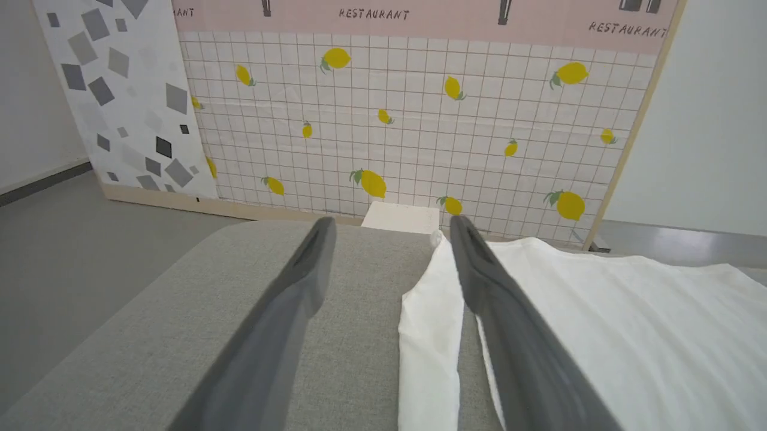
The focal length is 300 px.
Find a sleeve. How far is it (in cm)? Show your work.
Position in the image: (428, 335)
Opposite edges: (398, 333), (461, 335)
Size in the image = √((461 − 398)² + (335 − 333)²) = 63 px
Physical size ≈ 5.6 cm
Distance from the camera = focal length × physical size / size in the image = 300 × 5.6 / 63 = 26.7 cm
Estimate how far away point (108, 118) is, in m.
1.003
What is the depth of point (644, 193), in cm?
98.4
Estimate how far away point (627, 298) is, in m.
0.312
